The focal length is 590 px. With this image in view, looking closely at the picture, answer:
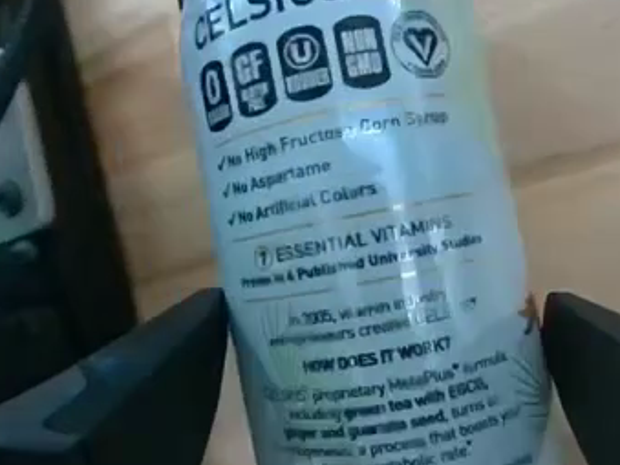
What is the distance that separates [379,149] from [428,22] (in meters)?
0.02

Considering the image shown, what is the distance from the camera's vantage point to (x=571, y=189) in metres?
0.13

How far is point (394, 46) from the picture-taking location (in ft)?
0.28

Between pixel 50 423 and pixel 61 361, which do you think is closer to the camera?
pixel 50 423

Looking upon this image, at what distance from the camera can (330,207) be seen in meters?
0.09

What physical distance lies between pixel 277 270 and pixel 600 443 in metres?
0.05

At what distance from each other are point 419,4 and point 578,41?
0.178 ft

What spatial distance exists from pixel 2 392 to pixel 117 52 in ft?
0.31

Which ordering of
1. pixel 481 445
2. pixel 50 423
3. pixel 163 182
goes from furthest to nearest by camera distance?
pixel 163 182 → pixel 481 445 → pixel 50 423

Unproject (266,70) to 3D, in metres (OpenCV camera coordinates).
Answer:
(-0.007, -0.024, 0.089)

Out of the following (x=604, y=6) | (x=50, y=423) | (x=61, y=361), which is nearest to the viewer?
(x=50, y=423)

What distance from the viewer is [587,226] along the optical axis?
0.13m

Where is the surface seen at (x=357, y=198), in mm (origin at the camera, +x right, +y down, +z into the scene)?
(7, -5, 86)

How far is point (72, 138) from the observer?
16.6 cm

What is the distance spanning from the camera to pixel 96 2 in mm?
172

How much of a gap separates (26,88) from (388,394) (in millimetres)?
125

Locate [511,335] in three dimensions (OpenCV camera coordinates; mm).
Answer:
(31, 16, 90)

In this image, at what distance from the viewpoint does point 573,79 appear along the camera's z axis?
125 millimetres

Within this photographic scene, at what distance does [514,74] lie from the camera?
0.13 metres

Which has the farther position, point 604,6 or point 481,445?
point 604,6

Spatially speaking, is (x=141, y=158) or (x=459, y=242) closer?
(x=459, y=242)

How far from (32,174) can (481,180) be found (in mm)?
115

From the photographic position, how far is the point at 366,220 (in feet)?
0.28
